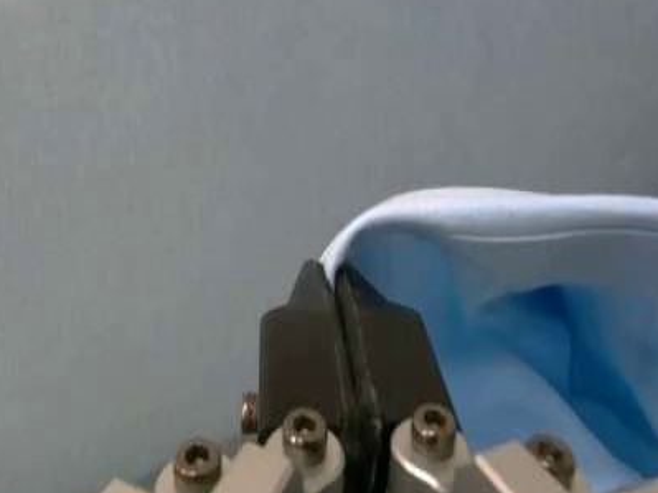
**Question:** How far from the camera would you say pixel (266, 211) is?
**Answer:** 477 mm

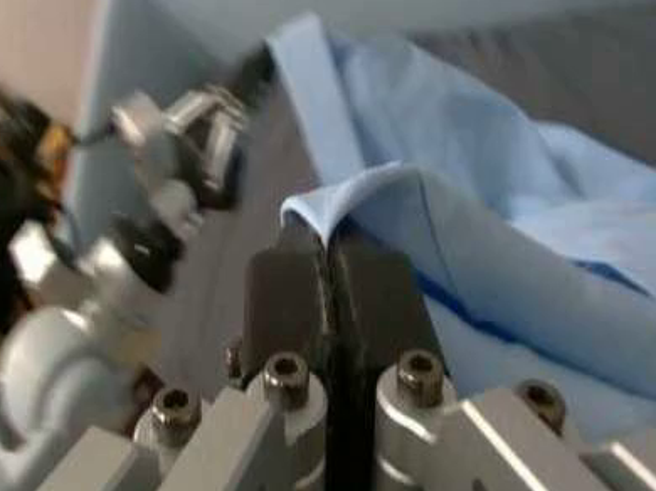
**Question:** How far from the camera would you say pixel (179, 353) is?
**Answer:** 951 mm

